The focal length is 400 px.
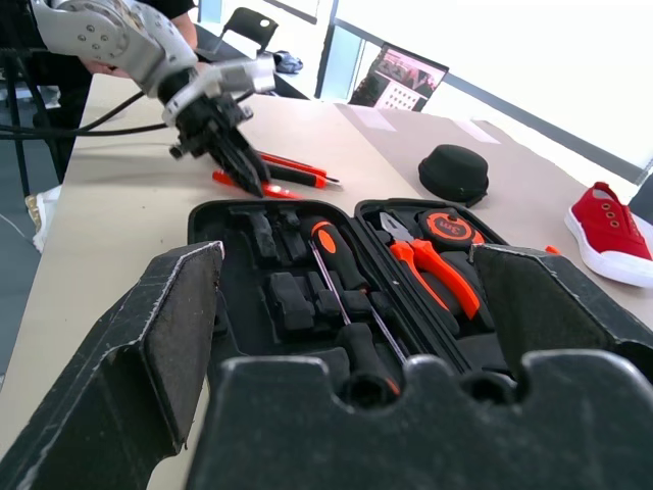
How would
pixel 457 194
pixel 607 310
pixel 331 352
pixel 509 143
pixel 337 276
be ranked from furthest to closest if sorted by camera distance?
pixel 509 143 > pixel 457 194 > pixel 337 276 > pixel 331 352 > pixel 607 310

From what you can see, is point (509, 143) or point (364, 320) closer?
point (364, 320)

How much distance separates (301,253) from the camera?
1.067 feet

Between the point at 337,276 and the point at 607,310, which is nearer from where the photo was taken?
the point at 607,310

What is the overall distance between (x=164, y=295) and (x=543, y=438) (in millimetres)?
57

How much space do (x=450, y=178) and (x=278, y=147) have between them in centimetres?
22.3

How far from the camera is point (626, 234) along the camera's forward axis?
1.480 feet

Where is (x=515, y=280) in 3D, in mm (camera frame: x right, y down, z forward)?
(39, 8, 82)

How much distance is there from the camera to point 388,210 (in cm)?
40.6

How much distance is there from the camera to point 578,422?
45 mm

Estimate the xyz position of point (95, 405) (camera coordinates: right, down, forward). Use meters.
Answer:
(-0.032, 0.023, 0.056)

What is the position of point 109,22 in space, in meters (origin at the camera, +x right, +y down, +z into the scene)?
(-0.169, -0.172, 0.314)

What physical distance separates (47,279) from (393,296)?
23.8 cm

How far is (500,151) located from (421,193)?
32.5 centimetres

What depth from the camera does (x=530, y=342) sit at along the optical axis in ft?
0.252

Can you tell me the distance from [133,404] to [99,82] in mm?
623

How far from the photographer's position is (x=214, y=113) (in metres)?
0.357

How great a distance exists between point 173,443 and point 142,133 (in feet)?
1.518

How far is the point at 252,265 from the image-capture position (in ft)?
1.013

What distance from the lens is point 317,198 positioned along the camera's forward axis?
17.40 inches

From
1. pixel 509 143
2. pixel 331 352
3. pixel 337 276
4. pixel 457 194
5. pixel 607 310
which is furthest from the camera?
pixel 509 143

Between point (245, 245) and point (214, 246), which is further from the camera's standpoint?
point (245, 245)

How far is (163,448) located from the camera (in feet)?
0.221
